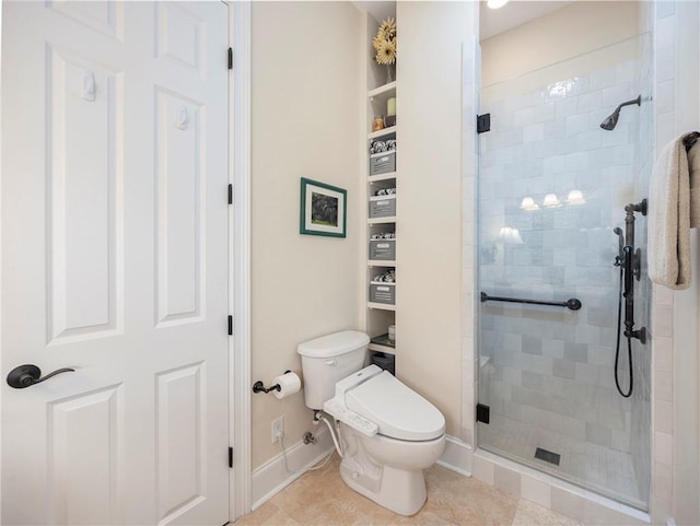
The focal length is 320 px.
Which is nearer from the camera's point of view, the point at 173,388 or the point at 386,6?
the point at 173,388

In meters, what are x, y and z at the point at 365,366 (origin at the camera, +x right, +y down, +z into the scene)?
(0.10, 0.68, 2.06)

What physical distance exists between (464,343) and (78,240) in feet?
5.77

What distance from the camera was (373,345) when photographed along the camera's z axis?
214 cm

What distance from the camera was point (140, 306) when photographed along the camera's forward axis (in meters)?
1.13

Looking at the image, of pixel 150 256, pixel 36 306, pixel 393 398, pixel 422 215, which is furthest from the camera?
pixel 422 215

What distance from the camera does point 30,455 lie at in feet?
3.00

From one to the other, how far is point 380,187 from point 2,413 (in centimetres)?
203

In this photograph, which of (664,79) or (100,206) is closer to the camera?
(100,206)

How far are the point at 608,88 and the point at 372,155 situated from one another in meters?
1.27

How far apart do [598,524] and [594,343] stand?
0.79m

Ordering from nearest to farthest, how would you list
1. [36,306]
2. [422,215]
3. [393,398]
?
[36,306] → [393,398] → [422,215]

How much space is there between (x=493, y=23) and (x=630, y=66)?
1028 mm

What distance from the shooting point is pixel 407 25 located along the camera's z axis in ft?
6.45

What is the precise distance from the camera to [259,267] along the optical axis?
5.01ft

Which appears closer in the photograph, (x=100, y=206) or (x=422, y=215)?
(x=100, y=206)

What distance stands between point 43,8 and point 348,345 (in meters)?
1.71

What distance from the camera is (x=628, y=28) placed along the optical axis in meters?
1.83

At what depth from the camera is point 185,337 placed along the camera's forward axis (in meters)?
1.25

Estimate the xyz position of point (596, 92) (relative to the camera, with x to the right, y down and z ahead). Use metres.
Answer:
(1.23, -0.85, 1.58)

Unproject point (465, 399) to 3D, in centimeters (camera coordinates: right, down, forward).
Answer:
(64, 76, 176)

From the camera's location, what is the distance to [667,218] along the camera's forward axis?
1015 mm

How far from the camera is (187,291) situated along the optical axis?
1.26m
